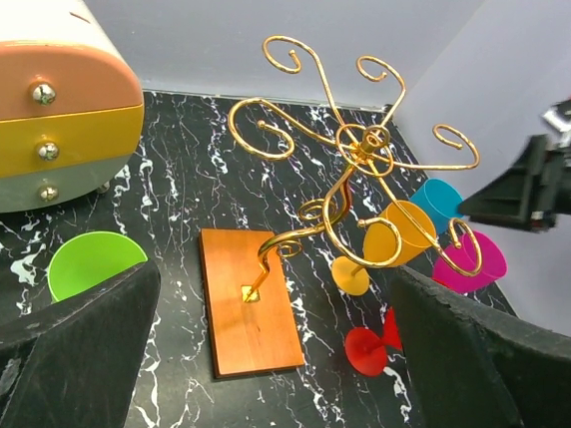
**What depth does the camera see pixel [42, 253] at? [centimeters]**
47.9 cm.

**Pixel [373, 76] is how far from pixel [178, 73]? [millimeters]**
484 mm.

